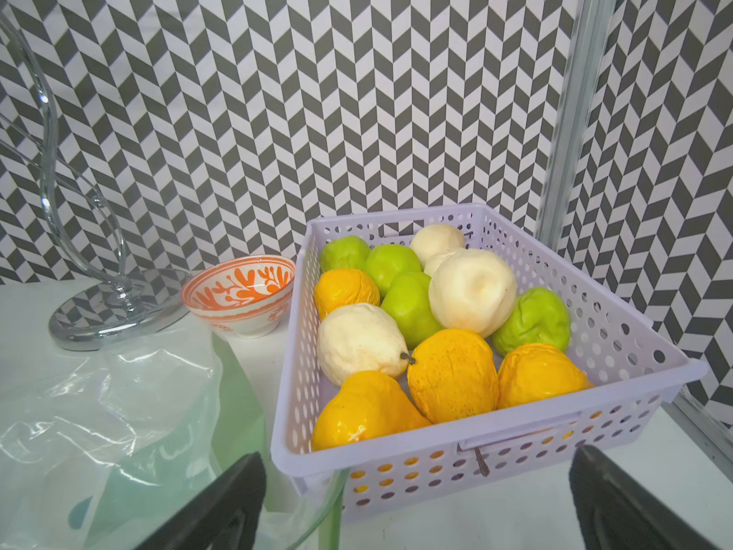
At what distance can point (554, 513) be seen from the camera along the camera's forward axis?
7.03 inches

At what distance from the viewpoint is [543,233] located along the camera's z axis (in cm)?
48.5

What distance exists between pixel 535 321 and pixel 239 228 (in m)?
0.426

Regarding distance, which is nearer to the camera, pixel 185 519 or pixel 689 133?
pixel 185 519

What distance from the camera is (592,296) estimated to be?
0.778 ft

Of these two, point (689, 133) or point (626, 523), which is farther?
point (689, 133)

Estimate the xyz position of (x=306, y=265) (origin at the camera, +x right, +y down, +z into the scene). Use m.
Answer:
(-0.058, -0.008, 0.318)

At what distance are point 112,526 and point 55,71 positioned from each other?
0.470 metres

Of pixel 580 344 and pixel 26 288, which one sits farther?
pixel 26 288

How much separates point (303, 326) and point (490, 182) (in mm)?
372

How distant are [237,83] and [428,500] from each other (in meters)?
0.468

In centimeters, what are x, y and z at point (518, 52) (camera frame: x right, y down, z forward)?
(20.4, -27.6, 40.3)

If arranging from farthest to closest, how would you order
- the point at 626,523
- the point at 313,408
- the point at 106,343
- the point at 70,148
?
the point at 70,148 → the point at 106,343 → the point at 313,408 → the point at 626,523

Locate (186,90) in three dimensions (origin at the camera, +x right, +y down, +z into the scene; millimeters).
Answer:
(-225, -217, 412)

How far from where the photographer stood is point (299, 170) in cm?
46.0

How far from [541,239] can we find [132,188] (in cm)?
62.2

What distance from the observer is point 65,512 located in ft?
0.658

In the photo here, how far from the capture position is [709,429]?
0.235 m

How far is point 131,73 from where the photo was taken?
0.403 metres

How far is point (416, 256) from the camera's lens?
34.0 centimetres

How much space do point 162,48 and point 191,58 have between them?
3.1 cm

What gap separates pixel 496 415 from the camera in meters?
0.161

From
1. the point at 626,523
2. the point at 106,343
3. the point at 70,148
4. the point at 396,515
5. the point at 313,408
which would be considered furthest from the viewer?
the point at 70,148
